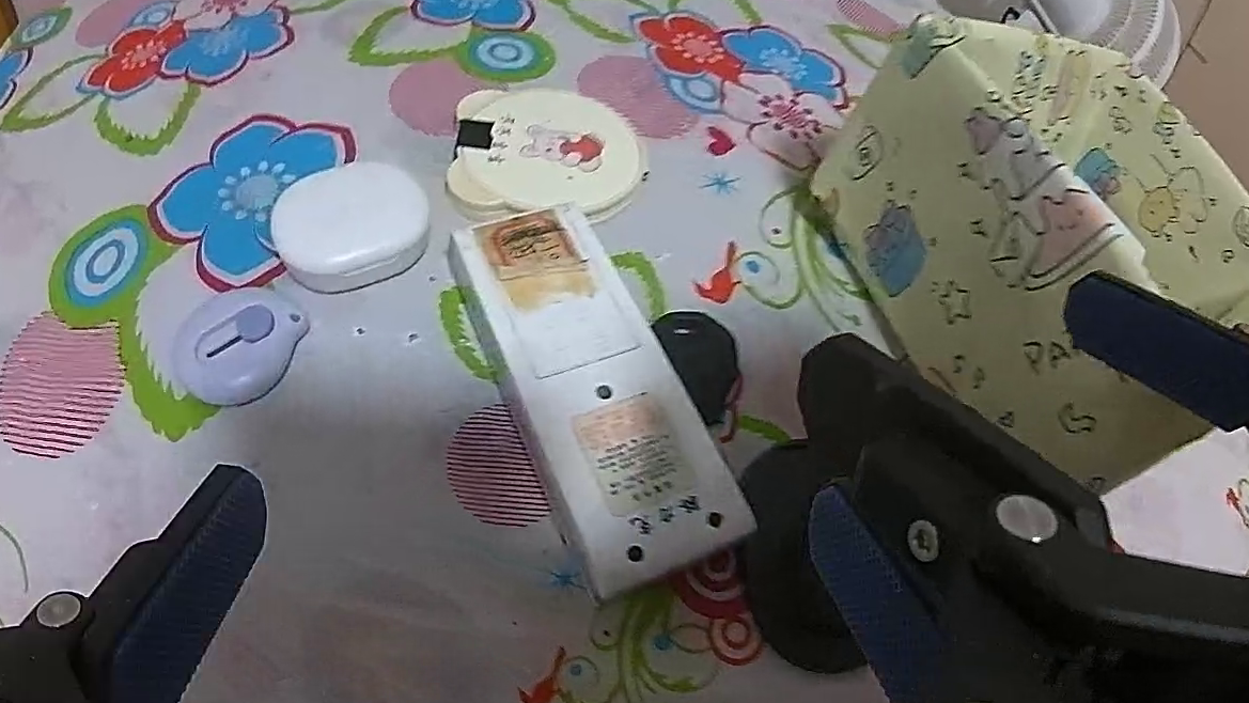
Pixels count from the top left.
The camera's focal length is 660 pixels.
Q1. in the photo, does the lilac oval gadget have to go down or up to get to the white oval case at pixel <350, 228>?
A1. Up

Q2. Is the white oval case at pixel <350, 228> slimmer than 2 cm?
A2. No

